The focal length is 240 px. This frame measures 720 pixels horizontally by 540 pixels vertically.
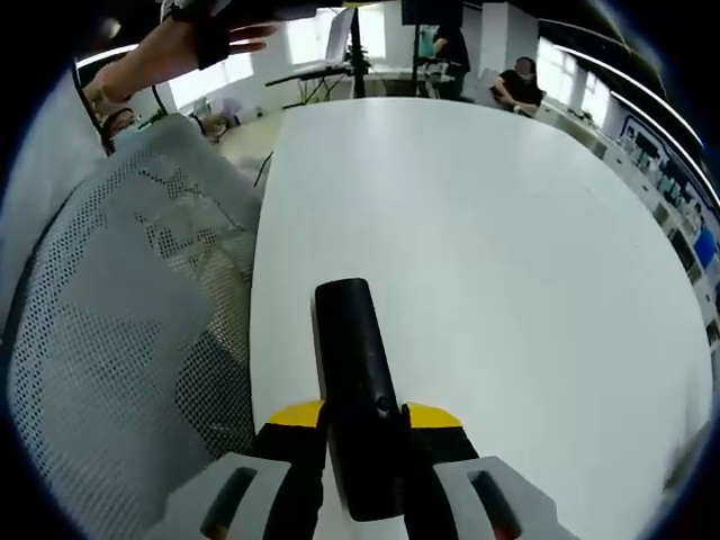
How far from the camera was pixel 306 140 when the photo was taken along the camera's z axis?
0.345 m

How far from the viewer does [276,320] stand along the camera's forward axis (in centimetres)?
16.2

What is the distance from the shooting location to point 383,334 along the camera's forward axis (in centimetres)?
15.4

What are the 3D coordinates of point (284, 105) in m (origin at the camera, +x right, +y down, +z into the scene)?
(-1.256, -2.943, 2.838)

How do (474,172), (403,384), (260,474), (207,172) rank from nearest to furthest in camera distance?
(260,474) < (403,384) < (207,172) < (474,172)

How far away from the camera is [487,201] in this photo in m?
0.232

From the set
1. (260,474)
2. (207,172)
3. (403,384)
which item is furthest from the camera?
(207,172)

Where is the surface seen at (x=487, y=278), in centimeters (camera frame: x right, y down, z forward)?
(10.3, -0.7, 17.5)

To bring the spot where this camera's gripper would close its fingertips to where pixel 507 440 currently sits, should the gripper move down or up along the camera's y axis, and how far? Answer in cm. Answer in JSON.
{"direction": "down", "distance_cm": 4.3}

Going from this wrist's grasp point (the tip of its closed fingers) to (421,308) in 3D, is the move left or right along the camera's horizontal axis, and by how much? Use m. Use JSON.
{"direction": "right", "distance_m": 0.031}

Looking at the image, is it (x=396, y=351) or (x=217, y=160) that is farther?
(x=217, y=160)

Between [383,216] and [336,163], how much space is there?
129 millimetres

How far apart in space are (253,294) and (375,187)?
0.169 metres

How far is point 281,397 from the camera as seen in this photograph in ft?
0.434

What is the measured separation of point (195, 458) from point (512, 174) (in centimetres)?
47.5

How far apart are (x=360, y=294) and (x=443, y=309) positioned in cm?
6.2

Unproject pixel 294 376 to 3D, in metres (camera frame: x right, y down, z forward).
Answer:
(-0.043, 0.057, 0.140)

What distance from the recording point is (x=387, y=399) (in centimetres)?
11.3

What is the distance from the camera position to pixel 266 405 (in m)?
0.129

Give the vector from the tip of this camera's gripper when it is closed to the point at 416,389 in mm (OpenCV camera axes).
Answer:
(22, 8, 6)

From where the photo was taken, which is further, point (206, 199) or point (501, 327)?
point (206, 199)

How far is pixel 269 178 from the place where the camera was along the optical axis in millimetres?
275

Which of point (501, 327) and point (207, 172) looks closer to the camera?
point (501, 327)

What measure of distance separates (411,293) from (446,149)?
0.908 ft

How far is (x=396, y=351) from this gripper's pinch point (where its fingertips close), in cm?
2.7

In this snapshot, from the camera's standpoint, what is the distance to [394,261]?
187mm

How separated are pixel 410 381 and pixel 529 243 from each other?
185 mm
